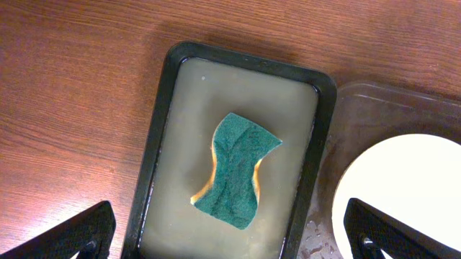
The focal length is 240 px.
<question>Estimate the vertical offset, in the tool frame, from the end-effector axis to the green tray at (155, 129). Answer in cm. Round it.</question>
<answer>The gripper should go 5 centimeters down.</answer>
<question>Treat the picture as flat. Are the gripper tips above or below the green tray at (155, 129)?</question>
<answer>The gripper tips appear below the green tray at (155, 129) in the picture.</answer>
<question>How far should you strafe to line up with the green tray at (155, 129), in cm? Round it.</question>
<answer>Approximately 9 centimeters to the left.</answer>
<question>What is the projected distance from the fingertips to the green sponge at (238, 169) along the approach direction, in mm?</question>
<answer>Approx. 144 millimeters.</answer>
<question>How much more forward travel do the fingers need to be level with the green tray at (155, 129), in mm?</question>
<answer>The green tray at (155, 129) is 173 millimeters ahead.</answer>
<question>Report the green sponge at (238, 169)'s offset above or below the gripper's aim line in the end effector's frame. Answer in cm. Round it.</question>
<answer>Go 8 centimeters down.</answer>
